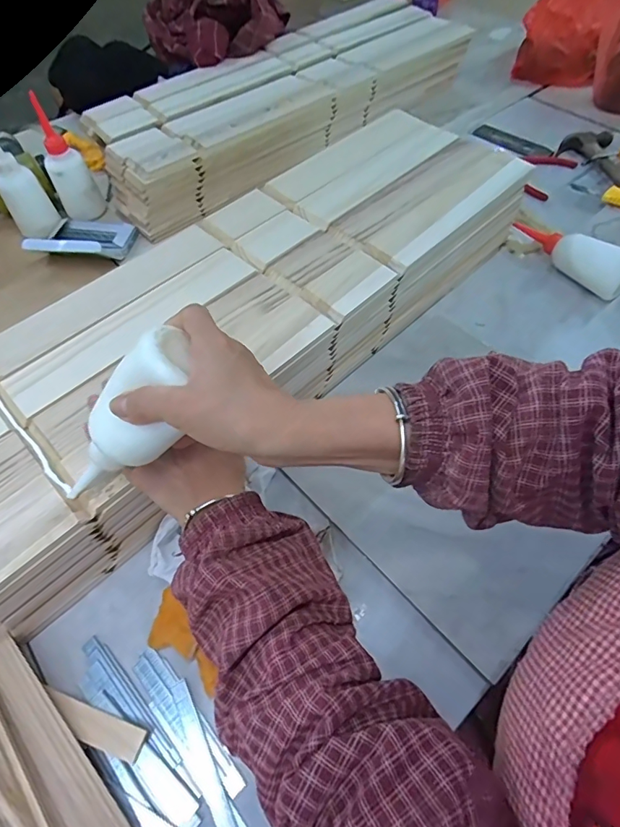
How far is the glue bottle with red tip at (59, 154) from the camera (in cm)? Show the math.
Edges: (28, 92), (94, 221)
True size ≈ 21.8 cm
Size in pixels = √((94 - 28)² + (221 - 92)²) = 145 px
Focal length ≈ 450 px
Depth = focal length · true size / size in pixels = 450 · 21.8 / 145 = 67.7 cm
